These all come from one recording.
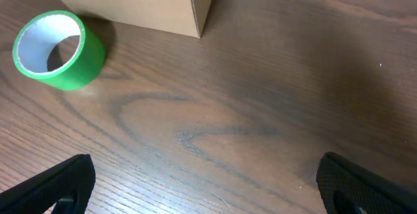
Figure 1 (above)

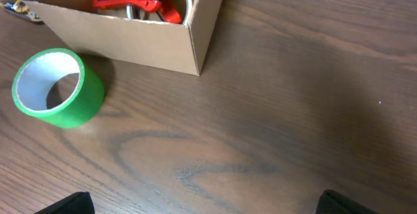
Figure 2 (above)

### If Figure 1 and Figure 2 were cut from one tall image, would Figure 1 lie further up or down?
Down

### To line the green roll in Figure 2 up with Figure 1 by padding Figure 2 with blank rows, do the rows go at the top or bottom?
Bottom

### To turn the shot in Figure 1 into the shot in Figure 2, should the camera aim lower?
No

